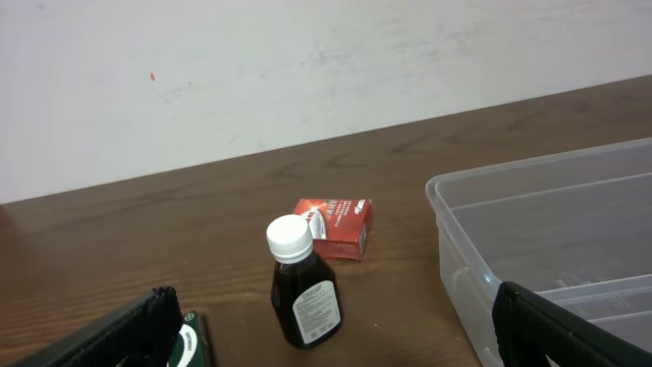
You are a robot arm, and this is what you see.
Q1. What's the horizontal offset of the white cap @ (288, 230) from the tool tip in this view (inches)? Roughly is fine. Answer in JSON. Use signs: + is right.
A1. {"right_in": -1}

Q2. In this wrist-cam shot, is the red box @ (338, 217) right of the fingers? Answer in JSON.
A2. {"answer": true}

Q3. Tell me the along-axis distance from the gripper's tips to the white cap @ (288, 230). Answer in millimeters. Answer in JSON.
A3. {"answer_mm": 115}

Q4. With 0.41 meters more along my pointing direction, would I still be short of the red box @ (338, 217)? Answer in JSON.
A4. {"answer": false}

